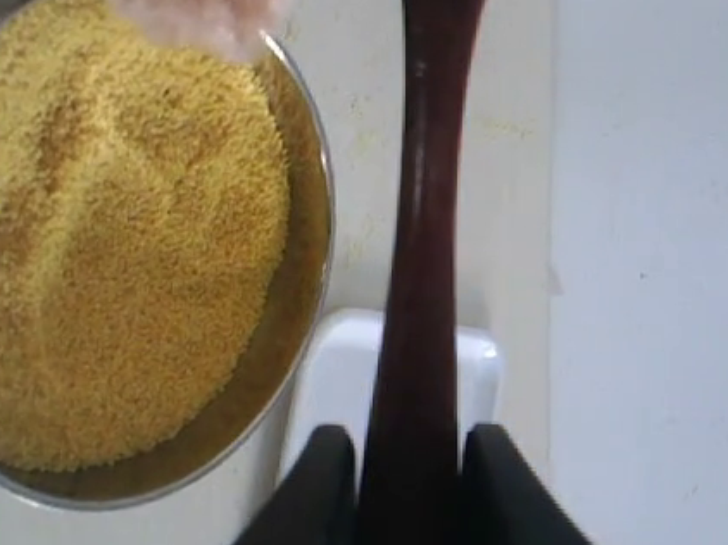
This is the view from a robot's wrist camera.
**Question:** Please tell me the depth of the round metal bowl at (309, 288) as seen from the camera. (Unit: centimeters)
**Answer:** That's 29.1 cm.

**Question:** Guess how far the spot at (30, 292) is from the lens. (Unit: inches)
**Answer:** Around 8.9 in.

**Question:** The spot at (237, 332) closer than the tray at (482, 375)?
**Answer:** Yes

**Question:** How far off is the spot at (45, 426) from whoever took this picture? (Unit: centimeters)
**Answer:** 23.3 cm from the camera.

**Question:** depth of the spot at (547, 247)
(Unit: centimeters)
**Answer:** It's roughly 59.2 cm from the lens.

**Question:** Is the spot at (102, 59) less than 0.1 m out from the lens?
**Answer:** No

